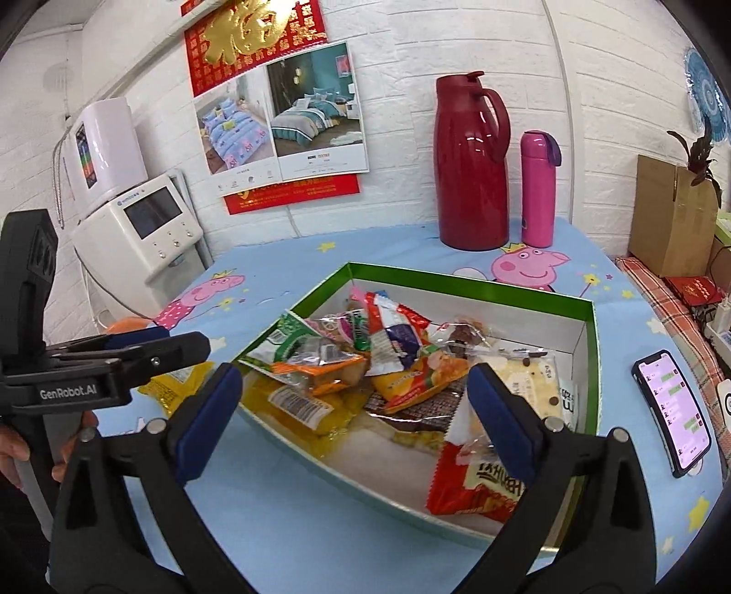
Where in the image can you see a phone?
(672, 411)

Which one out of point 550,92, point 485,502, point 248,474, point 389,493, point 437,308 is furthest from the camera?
point 550,92

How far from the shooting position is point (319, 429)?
7.28 inches

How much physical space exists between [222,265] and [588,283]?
2.424 feet

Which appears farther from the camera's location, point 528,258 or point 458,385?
point 528,258

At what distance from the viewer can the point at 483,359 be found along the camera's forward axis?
16.8 cm

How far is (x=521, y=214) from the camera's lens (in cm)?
50.9

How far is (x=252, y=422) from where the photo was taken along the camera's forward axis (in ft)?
0.65

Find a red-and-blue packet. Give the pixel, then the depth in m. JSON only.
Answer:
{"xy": [394, 336], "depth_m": 0.199}

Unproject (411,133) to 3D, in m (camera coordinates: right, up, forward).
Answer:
(0.115, 0.300, 0.481)

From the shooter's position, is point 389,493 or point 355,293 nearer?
point 389,493

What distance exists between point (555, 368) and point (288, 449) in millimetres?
192

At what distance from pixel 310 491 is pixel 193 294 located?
1.628ft

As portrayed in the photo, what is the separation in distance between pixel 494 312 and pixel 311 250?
413mm

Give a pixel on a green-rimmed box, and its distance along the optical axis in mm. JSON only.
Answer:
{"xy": [480, 285], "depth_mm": 248}

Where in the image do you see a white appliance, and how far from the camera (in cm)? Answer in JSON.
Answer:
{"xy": [141, 228], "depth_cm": 52.4}

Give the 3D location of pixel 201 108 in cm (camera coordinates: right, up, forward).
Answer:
(-36.6, 43.3, 50.4)

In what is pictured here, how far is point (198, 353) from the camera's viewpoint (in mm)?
140

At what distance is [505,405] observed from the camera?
0.250 ft

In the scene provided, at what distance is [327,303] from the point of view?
0.32 meters

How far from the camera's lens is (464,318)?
27.8 cm
